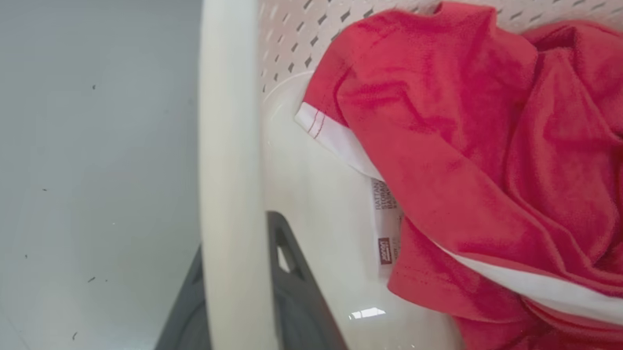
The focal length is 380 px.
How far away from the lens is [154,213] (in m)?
0.223

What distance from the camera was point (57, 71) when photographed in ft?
0.744

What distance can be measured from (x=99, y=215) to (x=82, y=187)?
21mm

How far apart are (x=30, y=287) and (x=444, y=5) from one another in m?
0.272

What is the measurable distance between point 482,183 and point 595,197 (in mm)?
65

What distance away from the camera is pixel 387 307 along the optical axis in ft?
0.745

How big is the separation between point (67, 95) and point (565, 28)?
29.1 cm

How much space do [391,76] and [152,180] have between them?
0.149m

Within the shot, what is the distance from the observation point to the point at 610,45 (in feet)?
0.731

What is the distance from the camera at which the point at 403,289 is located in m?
0.209

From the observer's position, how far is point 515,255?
19.5cm

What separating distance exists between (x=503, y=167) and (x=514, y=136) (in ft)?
0.056

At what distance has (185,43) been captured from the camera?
0.243m

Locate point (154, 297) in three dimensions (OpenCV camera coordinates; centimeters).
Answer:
(-9.0, 7.1, 20.9)

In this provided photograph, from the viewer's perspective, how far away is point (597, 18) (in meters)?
0.230

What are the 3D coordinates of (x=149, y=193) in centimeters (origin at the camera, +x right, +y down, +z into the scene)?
(-9.9, 1.1, 22.6)

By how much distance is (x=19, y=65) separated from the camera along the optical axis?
22.1 cm

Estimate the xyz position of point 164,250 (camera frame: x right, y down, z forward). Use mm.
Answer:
(-87, 45, 217)
